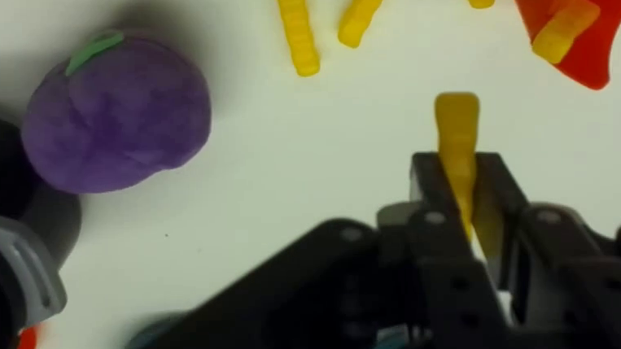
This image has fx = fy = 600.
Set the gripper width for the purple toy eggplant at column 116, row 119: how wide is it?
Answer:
Probably around 8.0 centimeters.
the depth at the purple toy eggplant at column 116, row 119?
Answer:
24.9 centimeters, roughly.
